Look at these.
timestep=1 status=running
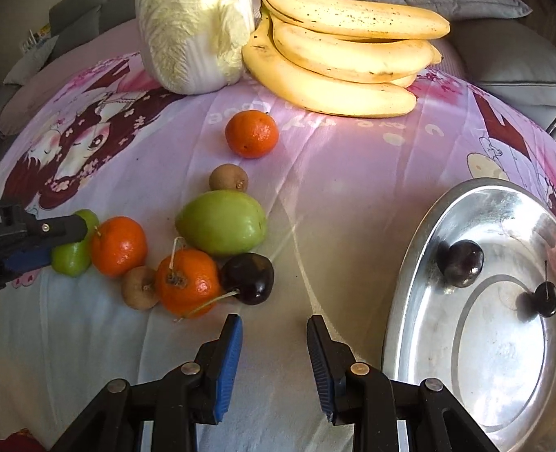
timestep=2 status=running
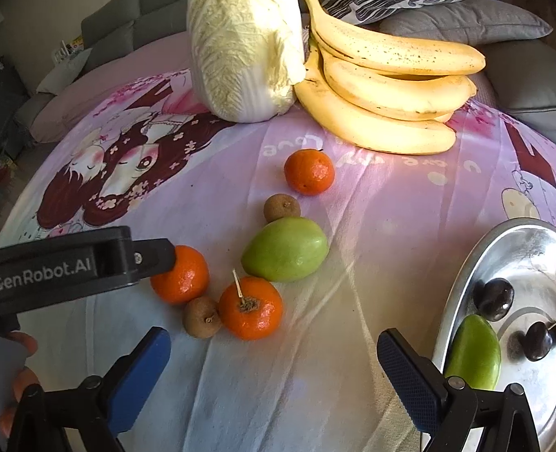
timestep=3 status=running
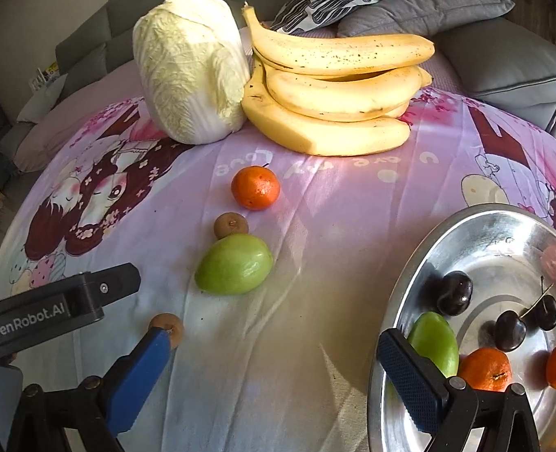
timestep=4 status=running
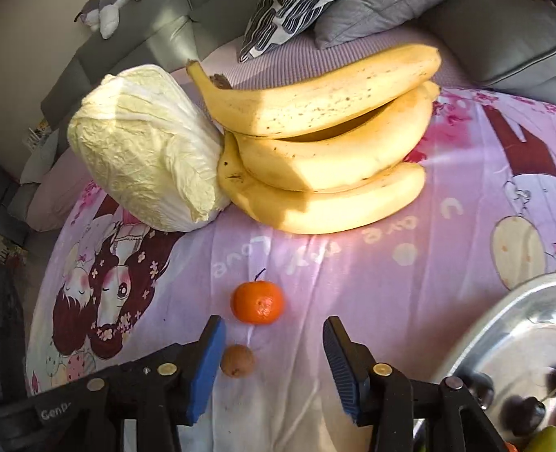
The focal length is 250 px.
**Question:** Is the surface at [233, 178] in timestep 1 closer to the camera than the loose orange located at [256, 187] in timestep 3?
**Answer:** Yes.

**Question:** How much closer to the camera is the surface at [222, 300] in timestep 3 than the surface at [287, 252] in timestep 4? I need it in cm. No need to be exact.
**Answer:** 3

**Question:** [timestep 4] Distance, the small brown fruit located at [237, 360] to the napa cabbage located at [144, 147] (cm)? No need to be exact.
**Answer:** 16

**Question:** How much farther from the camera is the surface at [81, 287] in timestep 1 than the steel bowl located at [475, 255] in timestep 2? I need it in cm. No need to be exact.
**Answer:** 2

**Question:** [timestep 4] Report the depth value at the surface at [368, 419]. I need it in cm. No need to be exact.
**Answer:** 6

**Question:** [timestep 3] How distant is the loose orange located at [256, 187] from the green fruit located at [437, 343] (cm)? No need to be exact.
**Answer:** 16

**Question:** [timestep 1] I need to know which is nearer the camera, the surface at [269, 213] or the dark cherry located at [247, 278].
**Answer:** dark cherry located at [247, 278]

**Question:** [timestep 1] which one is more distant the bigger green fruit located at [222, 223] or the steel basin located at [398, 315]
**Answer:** bigger green fruit

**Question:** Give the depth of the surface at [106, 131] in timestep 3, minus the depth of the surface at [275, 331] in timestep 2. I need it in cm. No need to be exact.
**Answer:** 23

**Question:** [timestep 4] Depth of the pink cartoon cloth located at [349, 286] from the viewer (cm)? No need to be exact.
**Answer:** 17

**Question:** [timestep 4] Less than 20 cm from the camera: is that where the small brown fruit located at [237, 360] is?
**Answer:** Yes.

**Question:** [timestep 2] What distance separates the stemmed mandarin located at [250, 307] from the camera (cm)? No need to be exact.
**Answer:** 13

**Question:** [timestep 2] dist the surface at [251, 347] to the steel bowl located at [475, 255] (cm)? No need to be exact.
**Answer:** 15

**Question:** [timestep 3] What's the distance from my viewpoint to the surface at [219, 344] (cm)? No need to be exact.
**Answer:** 15

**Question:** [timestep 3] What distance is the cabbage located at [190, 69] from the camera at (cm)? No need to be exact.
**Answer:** 17

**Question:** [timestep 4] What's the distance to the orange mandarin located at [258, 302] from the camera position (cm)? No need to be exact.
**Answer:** 16

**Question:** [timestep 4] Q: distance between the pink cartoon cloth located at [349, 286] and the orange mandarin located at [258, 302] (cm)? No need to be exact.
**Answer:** 6

